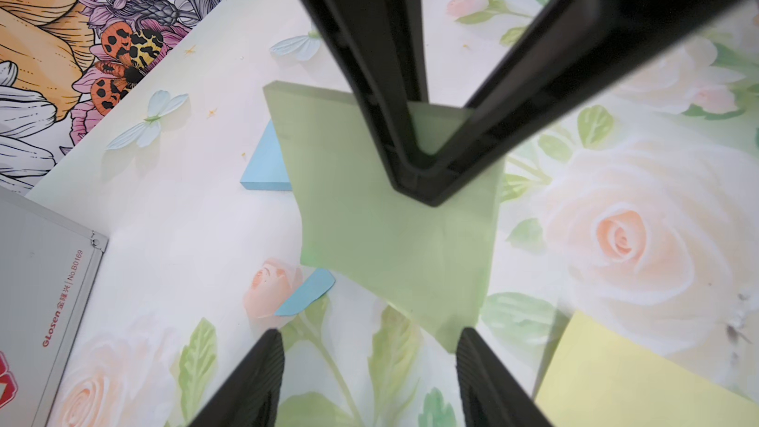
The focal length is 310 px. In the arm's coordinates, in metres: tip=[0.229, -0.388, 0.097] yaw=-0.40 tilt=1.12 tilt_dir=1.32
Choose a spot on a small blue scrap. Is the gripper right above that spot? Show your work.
Small blue scrap: pixel (266, 175)
Going straight down, the gripper lands at: (425, 376)
Error right in the image ≈ -0.127 m
Error up in the image ≈ 0.146 m
Image right, in the arm's axes = (cos(yaw), sin(yaw)) = (cos(-0.40), sin(-0.40)) = (0.921, -0.389)
Image up, in the arm's axes = (-sin(yaw), cos(yaw)) = (0.389, 0.921)
Move = error right × image right + error up × image up = -0.127 × (0.921, -0.389) + 0.146 × (0.389, 0.921) = (-0.060, 0.184) m
New position = tip + move = (0.229, -0.388) + (-0.060, 0.184) = (0.169, -0.204) m
Distance to move = √((-0.060)² + 0.184²) = 0.194 m
Lined up (within 0.02 m)? 0.194 ≥ 0.02, so no
